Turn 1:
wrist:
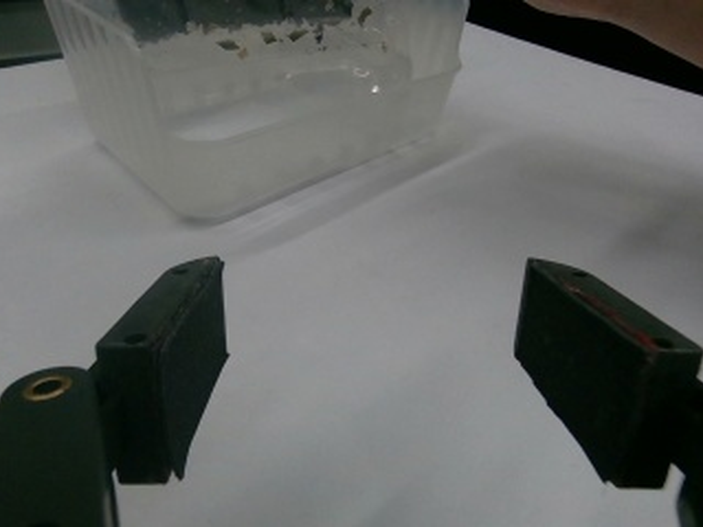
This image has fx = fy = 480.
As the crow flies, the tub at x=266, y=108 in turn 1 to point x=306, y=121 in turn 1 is 12.1 cm.
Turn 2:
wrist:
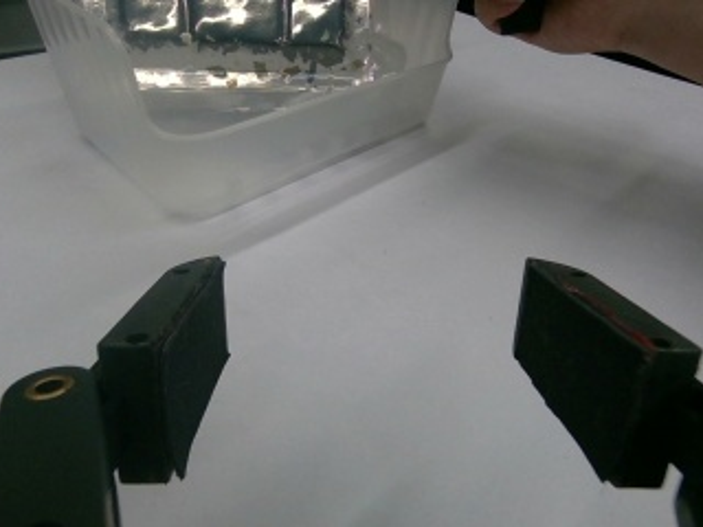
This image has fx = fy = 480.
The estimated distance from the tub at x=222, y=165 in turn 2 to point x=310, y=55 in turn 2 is 16.2 cm.
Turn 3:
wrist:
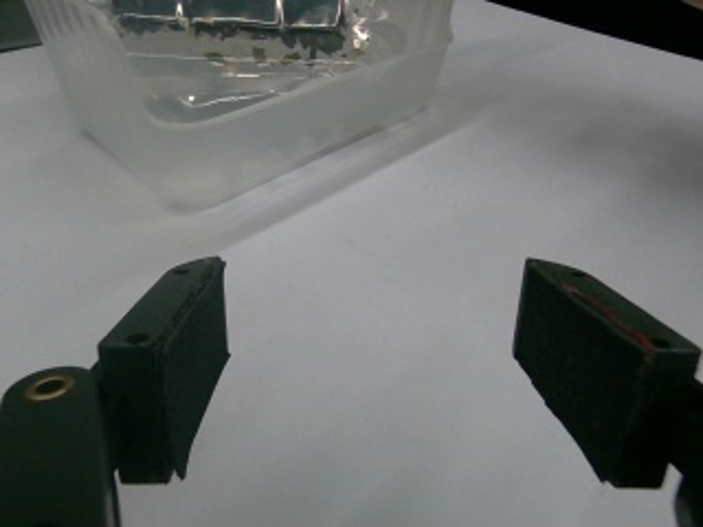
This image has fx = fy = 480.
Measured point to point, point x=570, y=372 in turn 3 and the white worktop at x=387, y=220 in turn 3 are 17.5 cm apart.
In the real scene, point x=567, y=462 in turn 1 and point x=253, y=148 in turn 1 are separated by 19.0 cm, point to point.
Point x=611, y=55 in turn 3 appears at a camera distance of 48.8 cm.
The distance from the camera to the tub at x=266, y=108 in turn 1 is 35.6 cm.
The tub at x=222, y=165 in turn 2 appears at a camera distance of 23.1 cm.
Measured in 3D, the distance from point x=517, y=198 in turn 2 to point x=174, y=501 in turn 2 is 25.1 cm.
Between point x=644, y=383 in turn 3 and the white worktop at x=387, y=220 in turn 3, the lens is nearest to point x=644, y=383 in turn 3.
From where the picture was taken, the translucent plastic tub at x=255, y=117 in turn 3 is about 23.1 cm away.
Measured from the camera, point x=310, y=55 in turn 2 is 35.0 cm away.
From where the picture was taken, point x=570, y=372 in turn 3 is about 8.6 cm away.
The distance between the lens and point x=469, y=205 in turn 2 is 29.0 cm.
